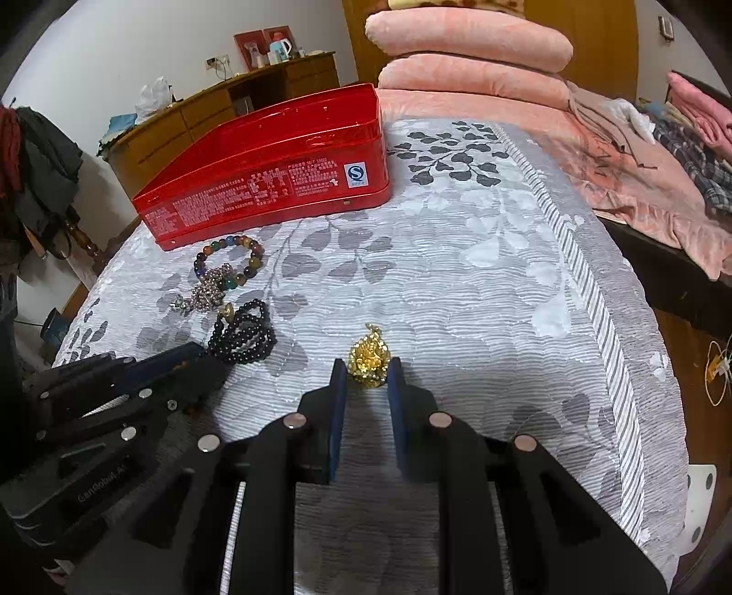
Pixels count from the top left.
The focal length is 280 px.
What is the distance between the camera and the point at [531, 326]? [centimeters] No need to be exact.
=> 13 cm
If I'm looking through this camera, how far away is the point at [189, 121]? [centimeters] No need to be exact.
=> 113 cm
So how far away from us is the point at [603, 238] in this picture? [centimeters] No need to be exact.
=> 15 cm
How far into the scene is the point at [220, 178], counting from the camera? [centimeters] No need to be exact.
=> 18 cm
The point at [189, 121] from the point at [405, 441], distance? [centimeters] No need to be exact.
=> 183 cm
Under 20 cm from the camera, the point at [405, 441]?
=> Yes
